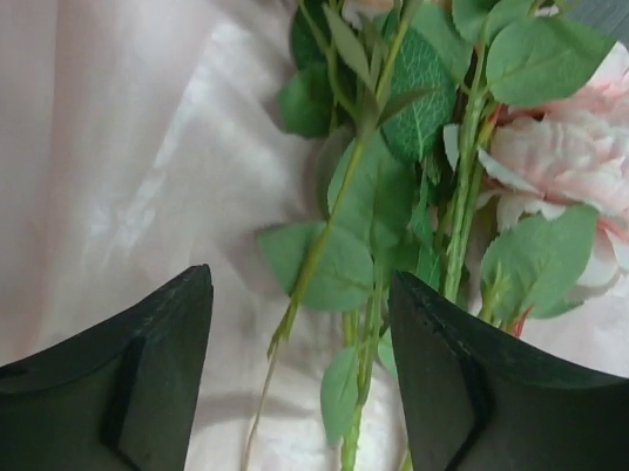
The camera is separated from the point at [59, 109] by 18.3 centimetres.
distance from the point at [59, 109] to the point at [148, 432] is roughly 13.7 centimetres
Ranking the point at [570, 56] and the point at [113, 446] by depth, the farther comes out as the point at [570, 56].
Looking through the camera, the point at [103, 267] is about 18.8 centimetres away.
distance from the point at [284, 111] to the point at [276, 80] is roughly 2.3 centimetres
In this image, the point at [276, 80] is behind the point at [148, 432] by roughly 11.5 centimetres.
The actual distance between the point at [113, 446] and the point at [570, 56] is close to 18.1 centimetres.
